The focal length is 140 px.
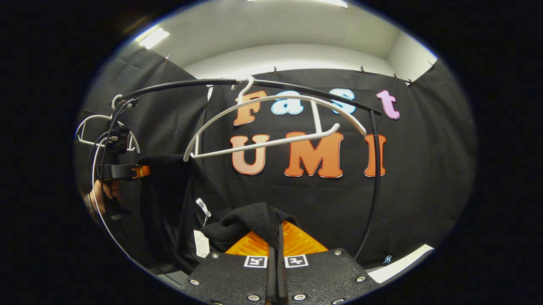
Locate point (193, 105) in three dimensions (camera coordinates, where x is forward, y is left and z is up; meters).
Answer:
(1.052, 0.758, 0.550)

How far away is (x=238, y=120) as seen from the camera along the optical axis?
3.640ft

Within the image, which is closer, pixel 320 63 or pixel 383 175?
pixel 383 175

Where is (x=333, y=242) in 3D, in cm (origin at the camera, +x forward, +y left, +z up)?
(61.4, -38.3, -61.2)

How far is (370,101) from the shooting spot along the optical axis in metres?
0.68

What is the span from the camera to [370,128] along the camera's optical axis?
67.5 cm

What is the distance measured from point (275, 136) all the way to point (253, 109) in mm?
380

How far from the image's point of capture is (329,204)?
2.249 feet

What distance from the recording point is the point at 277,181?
2.719 feet

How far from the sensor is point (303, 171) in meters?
0.79

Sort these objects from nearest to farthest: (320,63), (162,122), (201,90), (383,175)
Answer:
1. (383,175)
2. (162,122)
3. (320,63)
4. (201,90)

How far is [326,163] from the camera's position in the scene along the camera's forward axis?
747mm

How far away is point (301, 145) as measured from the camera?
829 mm

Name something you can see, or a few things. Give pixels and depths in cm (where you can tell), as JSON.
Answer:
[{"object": "black rail", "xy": [377, 169], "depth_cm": 29.8}, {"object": "white hanger", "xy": [275, 123]}]

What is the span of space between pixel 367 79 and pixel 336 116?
532 mm

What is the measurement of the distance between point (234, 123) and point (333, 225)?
1.16 metres

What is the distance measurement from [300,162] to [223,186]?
2.006ft

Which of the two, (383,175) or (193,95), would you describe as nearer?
(383,175)
